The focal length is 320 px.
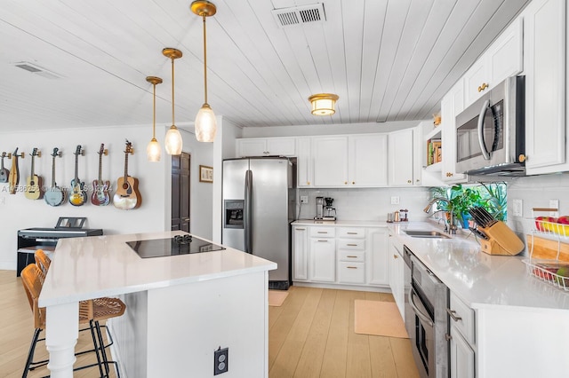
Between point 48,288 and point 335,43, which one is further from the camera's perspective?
point 335,43

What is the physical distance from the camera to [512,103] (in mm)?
1521

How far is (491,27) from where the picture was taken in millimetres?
2061

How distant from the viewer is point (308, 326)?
309 centimetres

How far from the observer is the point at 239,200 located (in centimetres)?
423

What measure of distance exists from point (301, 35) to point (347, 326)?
2590mm

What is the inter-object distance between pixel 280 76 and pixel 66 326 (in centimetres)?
243

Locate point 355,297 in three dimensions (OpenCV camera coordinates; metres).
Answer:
(0.87, 1.35, 3.94)

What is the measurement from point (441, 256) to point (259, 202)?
2560 mm

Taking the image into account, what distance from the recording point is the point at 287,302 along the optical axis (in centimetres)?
377

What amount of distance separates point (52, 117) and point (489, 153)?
515 centimetres

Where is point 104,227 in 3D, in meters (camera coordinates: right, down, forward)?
(-2.85, 0.61, 5.05)

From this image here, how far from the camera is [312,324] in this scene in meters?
3.13

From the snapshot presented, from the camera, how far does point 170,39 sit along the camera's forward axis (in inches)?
86.4

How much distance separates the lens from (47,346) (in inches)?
49.6

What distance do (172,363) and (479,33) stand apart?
2.68m

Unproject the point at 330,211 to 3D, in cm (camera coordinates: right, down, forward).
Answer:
(69, 34, 481)

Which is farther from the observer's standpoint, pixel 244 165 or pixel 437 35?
pixel 244 165

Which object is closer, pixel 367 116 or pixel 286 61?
pixel 286 61

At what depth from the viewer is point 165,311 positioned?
149 centimetres

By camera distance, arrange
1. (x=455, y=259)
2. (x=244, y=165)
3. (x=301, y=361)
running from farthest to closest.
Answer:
(x=244, y=165) > (x=301, y=361) > (x=455, y=259)

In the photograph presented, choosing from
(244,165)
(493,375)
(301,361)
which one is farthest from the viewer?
(244,165)

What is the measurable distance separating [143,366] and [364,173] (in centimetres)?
359
